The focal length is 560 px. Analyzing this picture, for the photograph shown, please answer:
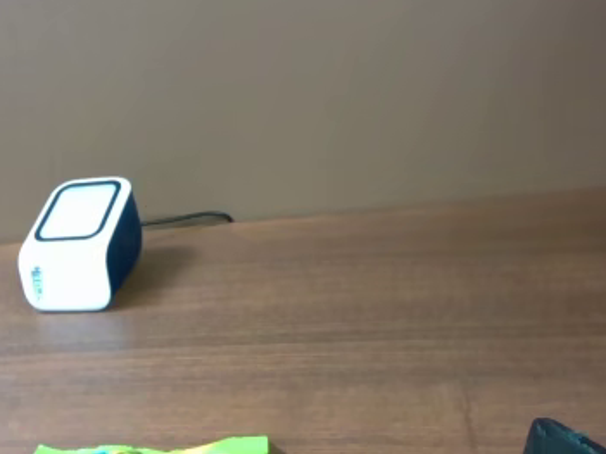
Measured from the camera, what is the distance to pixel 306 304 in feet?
1.548

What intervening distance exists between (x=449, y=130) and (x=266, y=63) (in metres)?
0.199

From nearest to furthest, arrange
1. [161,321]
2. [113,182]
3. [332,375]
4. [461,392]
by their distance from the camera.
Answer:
[461,392] < [332,375] < [161,321] < [113,182]

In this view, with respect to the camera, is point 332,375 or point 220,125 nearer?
point 332,375

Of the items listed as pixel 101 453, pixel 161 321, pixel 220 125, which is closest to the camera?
pixel 101 453

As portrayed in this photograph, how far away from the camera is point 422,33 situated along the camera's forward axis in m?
0.549

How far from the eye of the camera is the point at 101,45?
1.837 ft

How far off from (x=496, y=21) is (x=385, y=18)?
0.335 ft

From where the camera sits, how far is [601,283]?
1.498 feet

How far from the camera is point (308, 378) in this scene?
387 millimetres

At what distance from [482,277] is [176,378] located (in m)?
0.265

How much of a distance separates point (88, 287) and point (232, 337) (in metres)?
0.146

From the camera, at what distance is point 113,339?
455 millimetres

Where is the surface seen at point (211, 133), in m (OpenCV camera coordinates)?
(-0.100, -0.100, 0.601)

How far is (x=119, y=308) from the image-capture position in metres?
0.500

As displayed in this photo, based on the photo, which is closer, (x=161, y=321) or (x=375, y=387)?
(x=375, y=387)

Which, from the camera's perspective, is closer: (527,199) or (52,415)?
(52,415)

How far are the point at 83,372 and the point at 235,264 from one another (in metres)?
0.182

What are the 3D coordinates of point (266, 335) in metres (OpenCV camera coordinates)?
(-0.029, 0.086, 0.439)

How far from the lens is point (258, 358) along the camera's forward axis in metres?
0.414

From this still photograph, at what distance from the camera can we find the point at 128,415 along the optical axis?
1.215ft

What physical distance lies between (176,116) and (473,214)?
327mm

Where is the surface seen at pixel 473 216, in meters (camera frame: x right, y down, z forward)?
(0.172, -0.010, 0.588)
